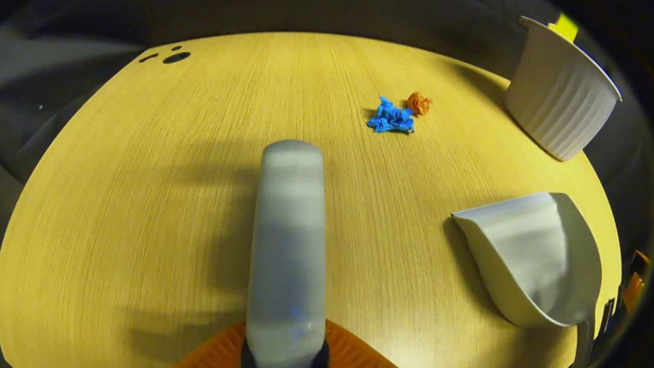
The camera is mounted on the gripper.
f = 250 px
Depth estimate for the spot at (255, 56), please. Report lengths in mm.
345
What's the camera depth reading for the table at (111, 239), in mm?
149
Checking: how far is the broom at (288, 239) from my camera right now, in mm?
114
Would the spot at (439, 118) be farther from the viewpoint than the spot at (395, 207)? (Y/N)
Y
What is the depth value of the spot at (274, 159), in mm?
139
